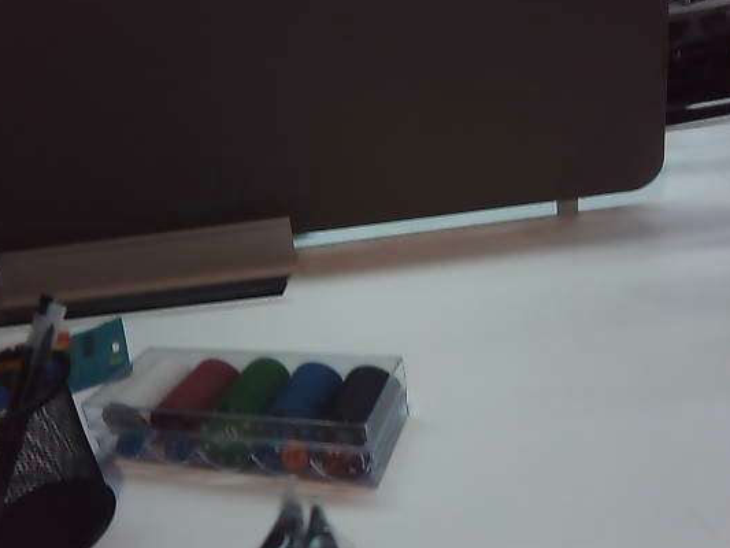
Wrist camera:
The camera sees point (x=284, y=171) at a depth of 0.71 m.
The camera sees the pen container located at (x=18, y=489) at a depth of 0.32 m.
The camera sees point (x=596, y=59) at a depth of 0.65 m.
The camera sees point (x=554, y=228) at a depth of 0.70 m.
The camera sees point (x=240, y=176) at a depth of 0.72 m.
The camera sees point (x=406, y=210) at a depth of 0.73 m.
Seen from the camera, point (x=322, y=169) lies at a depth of 0.71 m.
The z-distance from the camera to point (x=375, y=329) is 0.54 m.
